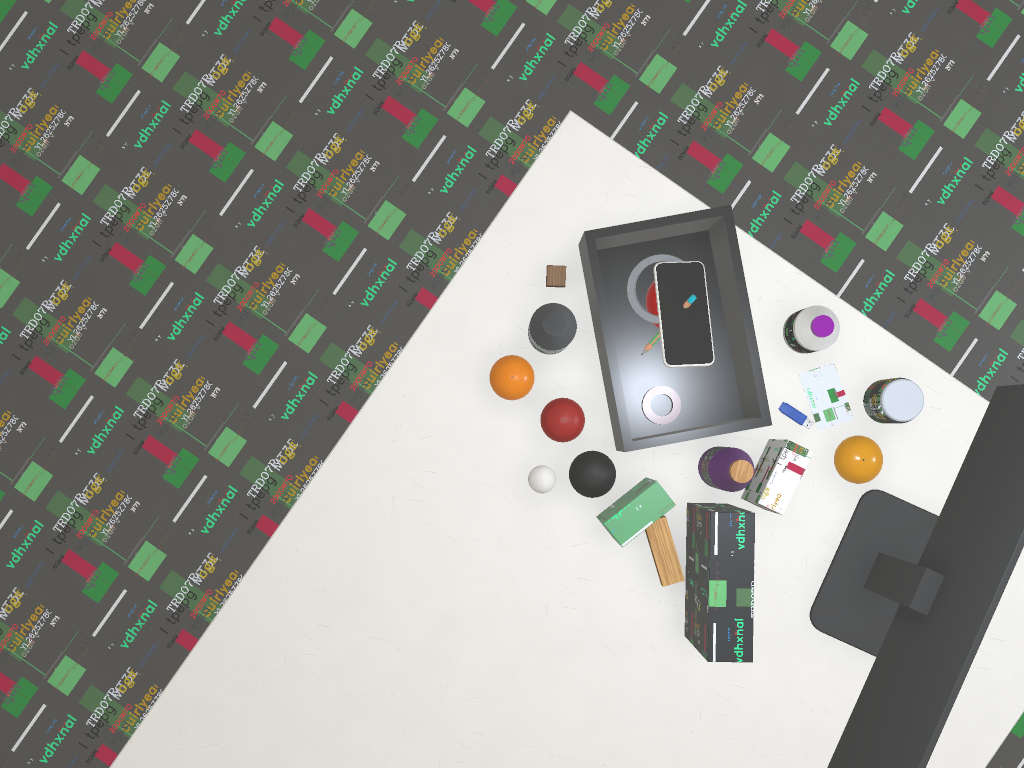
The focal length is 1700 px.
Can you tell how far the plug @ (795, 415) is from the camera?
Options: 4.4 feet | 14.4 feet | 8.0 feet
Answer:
8.0 feet
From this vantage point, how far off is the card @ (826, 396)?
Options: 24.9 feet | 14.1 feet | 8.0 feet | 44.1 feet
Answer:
8.0 feet
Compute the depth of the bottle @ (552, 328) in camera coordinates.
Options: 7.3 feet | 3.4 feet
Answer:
7.3 feet
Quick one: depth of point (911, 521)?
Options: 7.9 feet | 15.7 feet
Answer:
7.9 feet
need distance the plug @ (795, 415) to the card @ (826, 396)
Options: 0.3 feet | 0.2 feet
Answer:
0.2 feet
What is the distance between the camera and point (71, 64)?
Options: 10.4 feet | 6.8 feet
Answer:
10.4 feet
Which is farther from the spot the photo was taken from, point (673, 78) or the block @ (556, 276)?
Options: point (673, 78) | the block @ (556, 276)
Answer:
point (673, 78)
